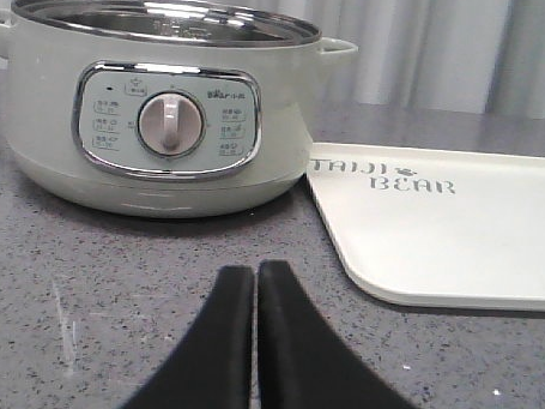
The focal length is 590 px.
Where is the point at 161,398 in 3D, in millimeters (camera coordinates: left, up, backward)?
(13, -23, -74)

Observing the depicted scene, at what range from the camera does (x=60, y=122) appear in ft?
1.210

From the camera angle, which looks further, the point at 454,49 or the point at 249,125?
the point at 454,49

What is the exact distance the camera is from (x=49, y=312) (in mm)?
313

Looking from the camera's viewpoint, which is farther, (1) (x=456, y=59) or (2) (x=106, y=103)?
(1) (x=456, y=59)

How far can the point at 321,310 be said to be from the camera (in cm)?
34.5

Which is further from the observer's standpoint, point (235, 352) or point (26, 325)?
point (26, 325)

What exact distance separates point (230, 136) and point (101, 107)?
3.19 inches

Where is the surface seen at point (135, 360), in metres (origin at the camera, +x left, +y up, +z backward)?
(0.065, -0.074, -0.289)

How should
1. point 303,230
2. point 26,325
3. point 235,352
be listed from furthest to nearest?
point 303,230 > point 26,325 > point 235,352

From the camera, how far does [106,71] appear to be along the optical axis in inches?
13.63

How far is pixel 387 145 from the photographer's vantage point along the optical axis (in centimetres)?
64.8

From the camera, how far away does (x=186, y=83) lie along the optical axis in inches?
13.80

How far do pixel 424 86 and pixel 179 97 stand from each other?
0.585 m

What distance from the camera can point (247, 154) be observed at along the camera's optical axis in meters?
0.384

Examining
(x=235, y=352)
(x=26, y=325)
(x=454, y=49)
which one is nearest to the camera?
(x=235, y=352)

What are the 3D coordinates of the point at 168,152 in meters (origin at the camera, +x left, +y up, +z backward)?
(0.063, 0.031, -0.359)

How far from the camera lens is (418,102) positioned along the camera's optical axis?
863 mm

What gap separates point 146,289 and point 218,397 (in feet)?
0.906

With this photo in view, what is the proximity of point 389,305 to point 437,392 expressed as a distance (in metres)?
0.070

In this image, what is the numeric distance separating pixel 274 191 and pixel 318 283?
0.289ft

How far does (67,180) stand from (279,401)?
1.096ft

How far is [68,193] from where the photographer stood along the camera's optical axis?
1.291ft
